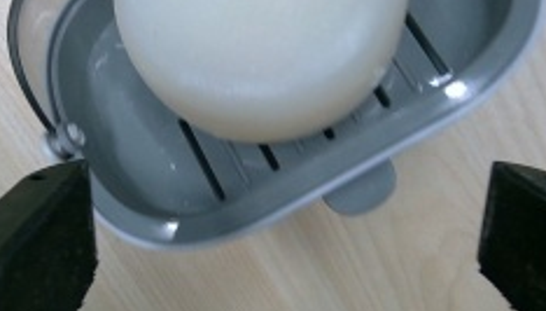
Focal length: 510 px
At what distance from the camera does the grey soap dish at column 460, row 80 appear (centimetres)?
16.9 centimetres.
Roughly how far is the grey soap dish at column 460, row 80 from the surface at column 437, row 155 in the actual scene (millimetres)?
30 millimetres.
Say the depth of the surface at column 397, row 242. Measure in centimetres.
19.4 centimetres.
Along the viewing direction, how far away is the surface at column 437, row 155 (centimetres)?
18.7 centimetres.
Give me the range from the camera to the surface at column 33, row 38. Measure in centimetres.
16.6 centimetres.
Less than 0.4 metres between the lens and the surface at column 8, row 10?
Yep.
